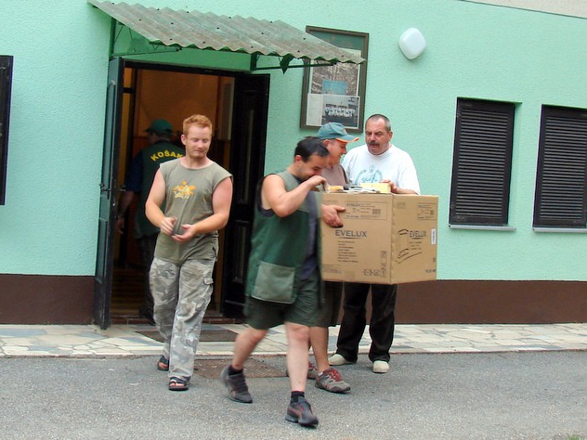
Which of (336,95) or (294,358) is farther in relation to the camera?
(336,95)

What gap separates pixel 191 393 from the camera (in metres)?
9.85

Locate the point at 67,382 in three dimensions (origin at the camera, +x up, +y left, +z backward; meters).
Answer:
(-1.10, 1.52, -9.95)

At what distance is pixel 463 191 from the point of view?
15548 millimetres

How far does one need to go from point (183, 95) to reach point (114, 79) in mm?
5576

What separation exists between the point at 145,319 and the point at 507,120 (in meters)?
4.67

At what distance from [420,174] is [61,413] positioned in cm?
709

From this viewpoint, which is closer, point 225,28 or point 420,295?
point 225,28

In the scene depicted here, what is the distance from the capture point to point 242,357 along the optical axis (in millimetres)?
9420

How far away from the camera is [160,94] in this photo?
1915 centimetres

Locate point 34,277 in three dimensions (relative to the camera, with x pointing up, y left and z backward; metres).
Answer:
(-0.50, 2.27, -12.93)

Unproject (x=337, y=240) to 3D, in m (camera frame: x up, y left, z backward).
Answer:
(-0.14, -0.30, -10.19)

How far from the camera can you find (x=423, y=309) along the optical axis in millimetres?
15251

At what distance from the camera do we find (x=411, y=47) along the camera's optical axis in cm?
1476

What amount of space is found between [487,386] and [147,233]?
3.84 meters

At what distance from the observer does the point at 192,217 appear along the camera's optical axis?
9.91 m

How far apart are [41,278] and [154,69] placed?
2.26 metres

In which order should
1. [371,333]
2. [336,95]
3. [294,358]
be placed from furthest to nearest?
[336,95] > [371,333] > [294,358]

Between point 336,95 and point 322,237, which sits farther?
point 336,95

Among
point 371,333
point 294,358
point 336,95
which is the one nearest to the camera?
point 294,358

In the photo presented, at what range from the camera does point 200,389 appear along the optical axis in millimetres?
10050

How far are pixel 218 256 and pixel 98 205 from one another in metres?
2.59

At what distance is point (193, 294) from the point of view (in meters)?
9.90
